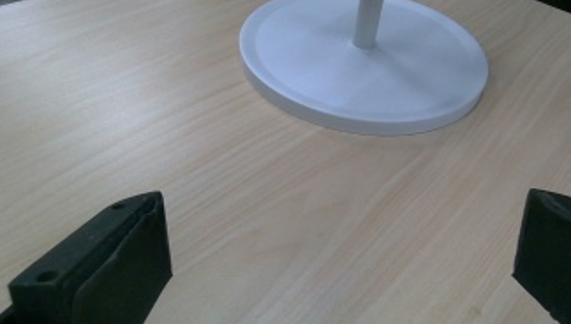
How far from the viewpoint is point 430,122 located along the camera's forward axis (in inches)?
10.33

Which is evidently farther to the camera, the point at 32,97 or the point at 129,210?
the point at 32,97

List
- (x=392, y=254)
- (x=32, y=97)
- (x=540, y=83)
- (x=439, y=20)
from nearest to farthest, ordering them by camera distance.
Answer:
(x=392, y=254), (x=32, y=97), (x=540, y=83), (x=439, y=20)

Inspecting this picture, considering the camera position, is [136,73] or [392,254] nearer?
[392,254]

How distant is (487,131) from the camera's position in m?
0.269

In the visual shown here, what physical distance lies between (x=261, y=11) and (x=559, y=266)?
33.1 centimetres

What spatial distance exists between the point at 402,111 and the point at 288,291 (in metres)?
0.151

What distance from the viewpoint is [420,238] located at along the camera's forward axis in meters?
0.206

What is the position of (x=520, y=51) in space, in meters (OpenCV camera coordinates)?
(0.218, -0.102, 0.347)

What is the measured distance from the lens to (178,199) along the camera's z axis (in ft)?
0.723

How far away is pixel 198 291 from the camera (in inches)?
7.19

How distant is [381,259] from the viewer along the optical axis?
19.6 centimetres

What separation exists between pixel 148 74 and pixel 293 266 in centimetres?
19.6

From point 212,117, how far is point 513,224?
8.01 inches

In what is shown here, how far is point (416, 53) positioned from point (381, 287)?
0.694 feet

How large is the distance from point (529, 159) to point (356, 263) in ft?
0.495

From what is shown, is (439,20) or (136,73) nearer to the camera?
(136,73)

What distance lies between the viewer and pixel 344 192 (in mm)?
227

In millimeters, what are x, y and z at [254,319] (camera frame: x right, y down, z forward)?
(-14, 73, 174)

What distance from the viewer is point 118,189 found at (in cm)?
22.5

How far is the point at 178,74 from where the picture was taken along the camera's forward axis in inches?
11.92

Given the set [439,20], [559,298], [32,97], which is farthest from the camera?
[439,20]

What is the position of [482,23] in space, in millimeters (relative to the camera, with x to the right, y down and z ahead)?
(198, -139, 381)
